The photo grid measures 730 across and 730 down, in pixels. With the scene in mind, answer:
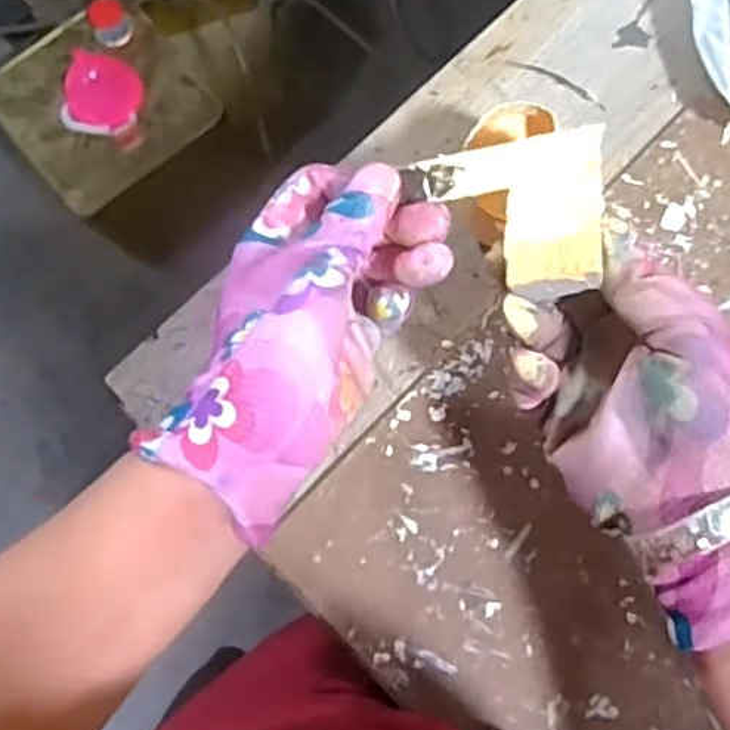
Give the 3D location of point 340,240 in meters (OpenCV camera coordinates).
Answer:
(-0.009, -0.048, 0.316)

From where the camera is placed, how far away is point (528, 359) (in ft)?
0.998

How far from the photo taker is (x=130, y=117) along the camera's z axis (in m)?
1.098

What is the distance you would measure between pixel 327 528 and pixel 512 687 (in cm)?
11.4

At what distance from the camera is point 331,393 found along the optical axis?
31.7 centimetres

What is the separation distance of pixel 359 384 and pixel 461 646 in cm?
14.7

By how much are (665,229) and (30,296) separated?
48.36 inches

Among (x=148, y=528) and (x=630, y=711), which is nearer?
(x=148, y=528)

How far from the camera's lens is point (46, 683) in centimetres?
30.0

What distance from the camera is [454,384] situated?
1.392 ft

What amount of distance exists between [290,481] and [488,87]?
9.92 inches

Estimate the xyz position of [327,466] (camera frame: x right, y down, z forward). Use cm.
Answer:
(-1.7, 4.9, 42.6)

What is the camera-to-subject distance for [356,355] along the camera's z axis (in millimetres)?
349

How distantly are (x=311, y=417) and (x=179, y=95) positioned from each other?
2.994 ft

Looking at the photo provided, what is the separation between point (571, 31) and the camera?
45.0cm

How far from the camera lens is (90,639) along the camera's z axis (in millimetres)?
304

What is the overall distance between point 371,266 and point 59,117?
3.013 ft

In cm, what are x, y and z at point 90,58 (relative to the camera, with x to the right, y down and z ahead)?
(-34.9, -39.6, 106.1)

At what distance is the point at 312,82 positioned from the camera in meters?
1.344
